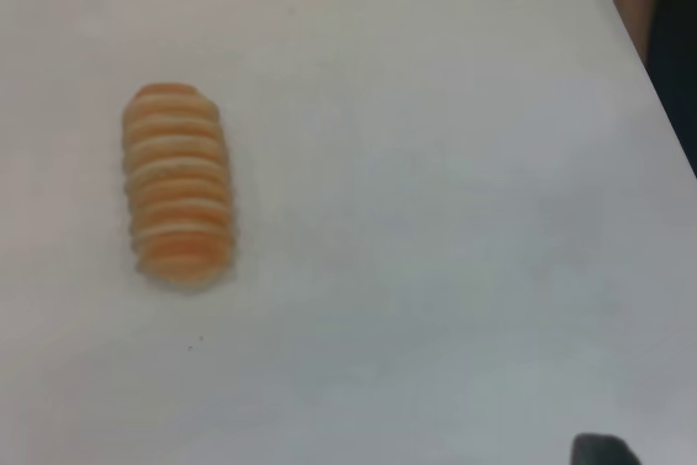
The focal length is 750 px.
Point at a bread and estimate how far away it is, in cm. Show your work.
Pixel: (180, 183)
Edges: (124, 190), (230, 180)
Size in pixels = √((230 - 124)² + (190 - 180)²) = 106 px
True size ≈ 6.4 cm
Depth = focal length · true size / size in pixels = 750 · 6.4 / 106 = 45.3 cm
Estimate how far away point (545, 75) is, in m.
0.546
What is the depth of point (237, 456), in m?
0.422
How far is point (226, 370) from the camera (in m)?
0.444
